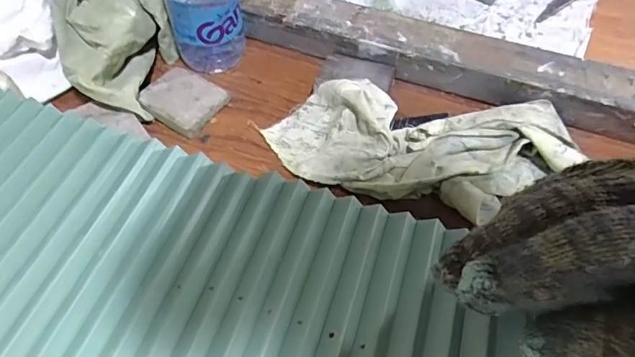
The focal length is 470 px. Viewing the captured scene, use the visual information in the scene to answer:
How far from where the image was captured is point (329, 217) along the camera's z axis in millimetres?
249

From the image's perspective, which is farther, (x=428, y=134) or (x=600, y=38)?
(x=600, y=38)

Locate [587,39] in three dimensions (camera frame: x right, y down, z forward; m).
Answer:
(0.288, -0.147, 0.495)

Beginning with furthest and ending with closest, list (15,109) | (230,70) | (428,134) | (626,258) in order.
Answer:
(230,70) → (428,134) → (15,109) → (626,258)

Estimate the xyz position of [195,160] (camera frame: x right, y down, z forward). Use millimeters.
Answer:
(-71, -10, 271)

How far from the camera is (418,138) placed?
0.400 m

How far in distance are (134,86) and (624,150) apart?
1.488ft

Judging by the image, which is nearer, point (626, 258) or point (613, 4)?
point (626, 258)

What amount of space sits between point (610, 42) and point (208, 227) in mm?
486

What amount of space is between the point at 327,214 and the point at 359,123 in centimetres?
17.5

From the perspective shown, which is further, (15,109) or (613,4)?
(613,4)

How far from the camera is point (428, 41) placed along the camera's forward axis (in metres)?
0.461

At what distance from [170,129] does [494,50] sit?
32.1cm

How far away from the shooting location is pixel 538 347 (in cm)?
15.8

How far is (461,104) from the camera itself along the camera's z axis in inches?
18.02

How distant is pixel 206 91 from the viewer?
1.473 feet

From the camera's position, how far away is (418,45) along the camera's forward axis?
1.498ft

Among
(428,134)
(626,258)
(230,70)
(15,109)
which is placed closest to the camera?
(626,258)

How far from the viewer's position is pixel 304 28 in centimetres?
48.1

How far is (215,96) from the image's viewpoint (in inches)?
17.64

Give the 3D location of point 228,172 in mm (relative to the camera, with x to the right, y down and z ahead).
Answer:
(-51, -3, 266)

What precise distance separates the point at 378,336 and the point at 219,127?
0.293 meters

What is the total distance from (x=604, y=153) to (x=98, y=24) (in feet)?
1.583
